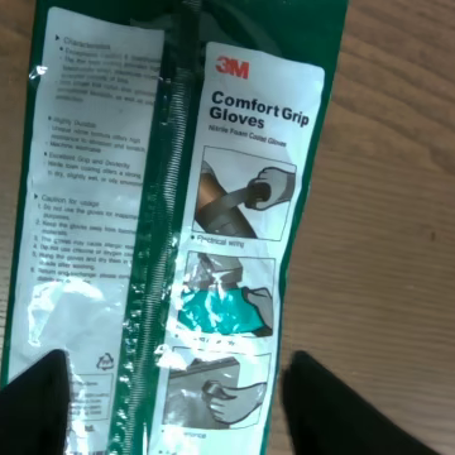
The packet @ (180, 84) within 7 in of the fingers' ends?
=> yes
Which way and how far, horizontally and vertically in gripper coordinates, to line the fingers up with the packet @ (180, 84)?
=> right by 0.1 in and up by 2.0 in
